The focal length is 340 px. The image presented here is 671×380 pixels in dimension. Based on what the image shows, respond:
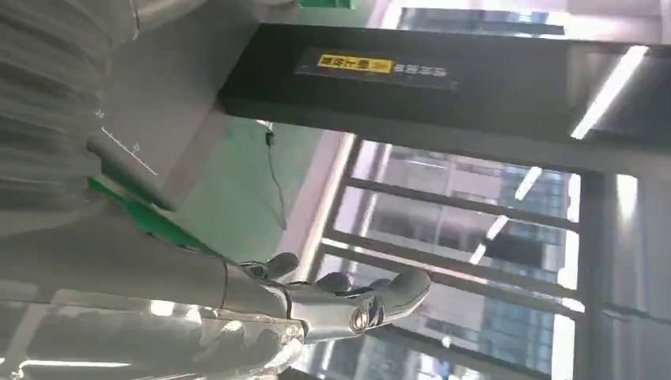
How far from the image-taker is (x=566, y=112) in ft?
1.093

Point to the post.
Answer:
[411,78]

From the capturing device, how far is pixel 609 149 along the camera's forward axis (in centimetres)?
31.3

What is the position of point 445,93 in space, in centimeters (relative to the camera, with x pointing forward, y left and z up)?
(36.9, -11.9, 10.7)

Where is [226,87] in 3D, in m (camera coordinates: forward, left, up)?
(0.443, 0.142, 0.136)

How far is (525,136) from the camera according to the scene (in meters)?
0.331

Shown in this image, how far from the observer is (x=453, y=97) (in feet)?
1.198

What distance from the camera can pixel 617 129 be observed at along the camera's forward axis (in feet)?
1.039

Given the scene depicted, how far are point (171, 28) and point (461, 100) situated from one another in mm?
309

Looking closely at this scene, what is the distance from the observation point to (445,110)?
36.0 centimetres

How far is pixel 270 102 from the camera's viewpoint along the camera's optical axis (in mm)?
415

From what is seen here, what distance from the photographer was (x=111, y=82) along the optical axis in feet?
0.987
